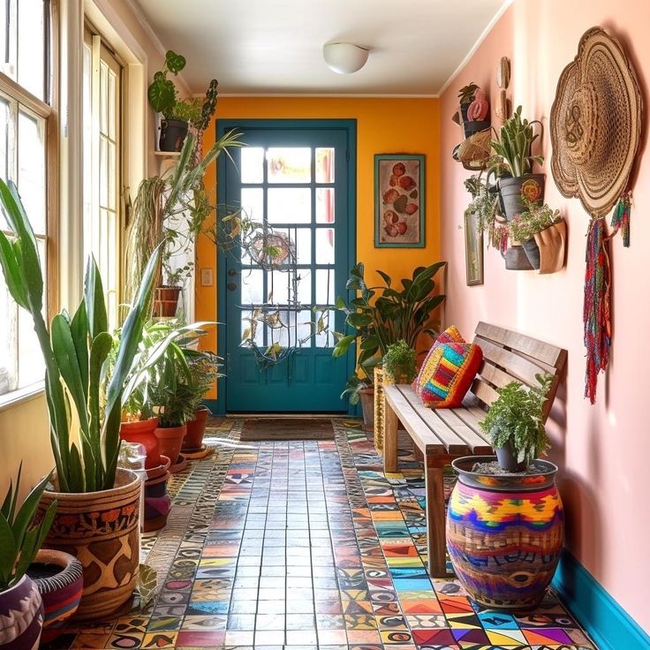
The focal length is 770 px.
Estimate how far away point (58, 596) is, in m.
2.262
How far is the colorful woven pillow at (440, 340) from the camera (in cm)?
405.5
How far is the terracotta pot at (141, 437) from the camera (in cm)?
367.6
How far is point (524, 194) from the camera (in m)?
3.303
